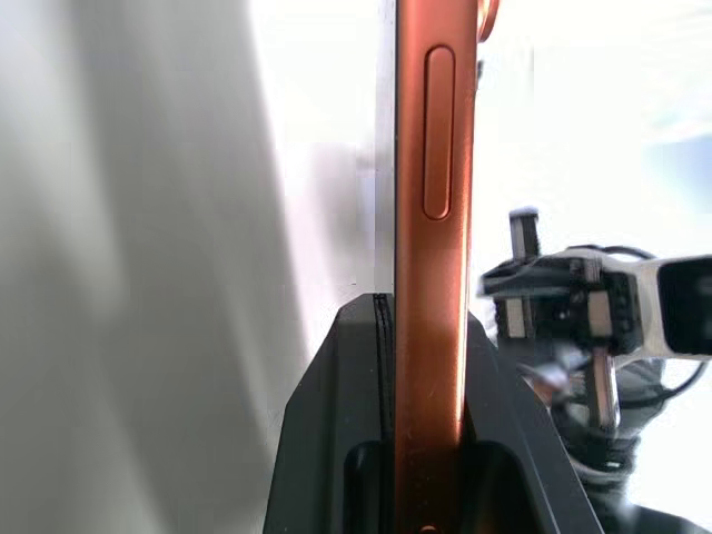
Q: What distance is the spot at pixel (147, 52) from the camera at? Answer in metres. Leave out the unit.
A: 0.117
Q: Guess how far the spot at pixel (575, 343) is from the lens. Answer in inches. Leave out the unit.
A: 7.8
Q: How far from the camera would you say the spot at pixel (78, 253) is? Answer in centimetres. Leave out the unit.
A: 9.1
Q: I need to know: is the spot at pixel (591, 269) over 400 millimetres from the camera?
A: No.
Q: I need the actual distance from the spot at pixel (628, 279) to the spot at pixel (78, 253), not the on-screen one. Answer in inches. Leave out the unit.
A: 8.1
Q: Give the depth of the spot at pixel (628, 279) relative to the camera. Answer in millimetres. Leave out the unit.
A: 194
